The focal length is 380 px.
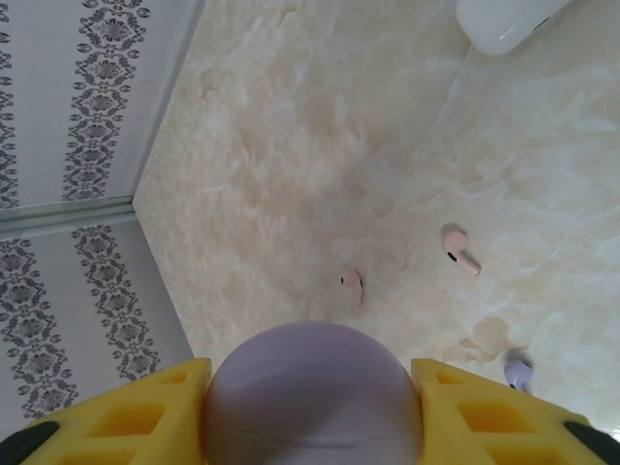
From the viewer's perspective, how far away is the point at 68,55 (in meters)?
0.44

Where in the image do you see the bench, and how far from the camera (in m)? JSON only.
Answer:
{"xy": [292, 145], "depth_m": 0.361}

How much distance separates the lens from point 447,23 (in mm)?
234

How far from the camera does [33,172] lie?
1.932 feet

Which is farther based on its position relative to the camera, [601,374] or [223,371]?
[601,374]

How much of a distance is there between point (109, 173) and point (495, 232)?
65.6 centimetres

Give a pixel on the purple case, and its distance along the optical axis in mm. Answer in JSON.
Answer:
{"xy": [310, 392], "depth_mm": 77}

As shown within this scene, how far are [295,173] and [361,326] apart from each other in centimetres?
15.5

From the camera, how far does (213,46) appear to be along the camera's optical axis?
0.42m

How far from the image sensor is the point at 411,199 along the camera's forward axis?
0.28 metres

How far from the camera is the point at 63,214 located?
69.5 centimetres

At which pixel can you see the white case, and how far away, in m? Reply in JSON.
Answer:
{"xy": [504, 22], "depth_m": 0.196}

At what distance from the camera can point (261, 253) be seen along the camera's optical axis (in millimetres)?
436

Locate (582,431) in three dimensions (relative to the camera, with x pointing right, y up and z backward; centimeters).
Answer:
(4.3, -3.1, -6.0)

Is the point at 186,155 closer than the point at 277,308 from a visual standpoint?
No

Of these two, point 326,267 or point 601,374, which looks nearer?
point 601,374

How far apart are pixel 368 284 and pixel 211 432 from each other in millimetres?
257

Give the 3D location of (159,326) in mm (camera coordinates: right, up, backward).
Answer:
(-284, -170, -714)

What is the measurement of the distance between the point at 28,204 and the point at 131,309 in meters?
0.25

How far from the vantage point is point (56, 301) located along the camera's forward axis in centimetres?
64.3
